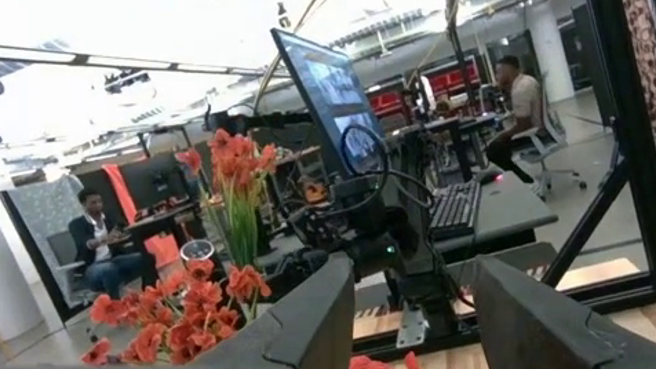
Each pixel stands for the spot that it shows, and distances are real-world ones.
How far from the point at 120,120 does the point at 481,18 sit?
398.6cm

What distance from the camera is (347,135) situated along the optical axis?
1205mm

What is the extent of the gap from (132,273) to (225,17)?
249.4 centimetres

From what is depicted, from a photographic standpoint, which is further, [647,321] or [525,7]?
[525,7]

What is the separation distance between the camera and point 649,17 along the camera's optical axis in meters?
3.76

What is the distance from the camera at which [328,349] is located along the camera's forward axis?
0.07m

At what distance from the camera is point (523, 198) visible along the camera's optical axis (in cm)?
114.8

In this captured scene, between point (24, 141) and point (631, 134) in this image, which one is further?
point (24, 141)

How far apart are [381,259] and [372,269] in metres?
0.02

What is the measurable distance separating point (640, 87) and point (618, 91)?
0.096 feet

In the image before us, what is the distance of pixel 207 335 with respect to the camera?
419mm

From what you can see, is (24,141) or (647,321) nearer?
(647,321)

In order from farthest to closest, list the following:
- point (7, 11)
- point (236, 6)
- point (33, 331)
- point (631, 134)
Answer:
point (33, 331), point (236, 6), point (7, 11), point (631, 134)

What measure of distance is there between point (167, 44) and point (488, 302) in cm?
447.8

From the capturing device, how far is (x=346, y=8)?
479.6cm

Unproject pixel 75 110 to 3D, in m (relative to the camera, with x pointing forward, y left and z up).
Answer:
(4.929, 2.613, 0.763)

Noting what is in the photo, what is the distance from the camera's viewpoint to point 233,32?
14.288ft

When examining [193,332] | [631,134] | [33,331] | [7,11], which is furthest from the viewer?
[33,331]

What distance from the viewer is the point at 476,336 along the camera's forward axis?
0.71 m

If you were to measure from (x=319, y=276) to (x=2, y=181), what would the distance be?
600.7cm

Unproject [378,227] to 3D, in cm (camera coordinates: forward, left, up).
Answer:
(59.7, -6.8, -5.9)

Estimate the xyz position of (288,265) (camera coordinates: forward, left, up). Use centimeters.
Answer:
(53.7, 4.6, -9.6)

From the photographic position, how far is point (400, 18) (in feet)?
15.66
